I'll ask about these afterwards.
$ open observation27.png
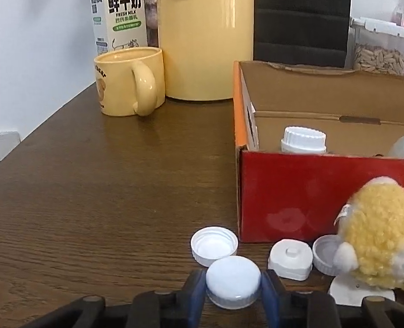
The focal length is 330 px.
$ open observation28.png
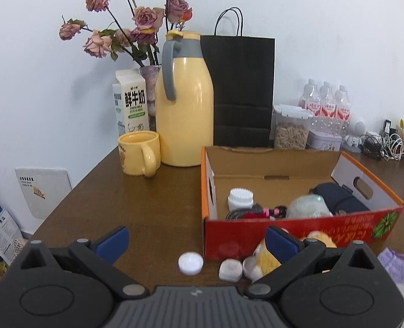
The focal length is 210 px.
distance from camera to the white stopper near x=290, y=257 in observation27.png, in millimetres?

Around 187 mm.

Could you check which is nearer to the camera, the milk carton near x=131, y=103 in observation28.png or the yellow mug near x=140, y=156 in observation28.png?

That would be the yellow mug.

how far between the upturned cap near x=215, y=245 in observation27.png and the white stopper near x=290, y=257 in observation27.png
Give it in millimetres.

48 mm or so.

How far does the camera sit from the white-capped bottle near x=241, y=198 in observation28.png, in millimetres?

Close to 323 mm.

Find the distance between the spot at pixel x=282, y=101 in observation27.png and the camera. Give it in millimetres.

389 mm.

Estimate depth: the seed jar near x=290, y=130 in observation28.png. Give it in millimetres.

574 mm or so.

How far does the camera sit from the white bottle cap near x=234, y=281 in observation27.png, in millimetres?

Looks like 133 mm.

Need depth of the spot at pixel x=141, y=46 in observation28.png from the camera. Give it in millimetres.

Approximately 512 mm.

